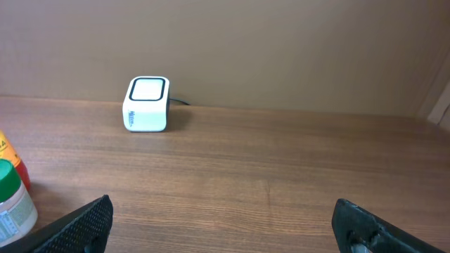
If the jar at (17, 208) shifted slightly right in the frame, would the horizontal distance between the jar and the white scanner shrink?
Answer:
Yes
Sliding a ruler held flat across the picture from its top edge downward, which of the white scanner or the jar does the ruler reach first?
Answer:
The white scanner
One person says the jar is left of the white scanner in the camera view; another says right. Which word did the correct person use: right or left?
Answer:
Left
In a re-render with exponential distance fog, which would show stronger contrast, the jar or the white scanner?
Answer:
The jar
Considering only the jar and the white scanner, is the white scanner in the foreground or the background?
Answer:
The background
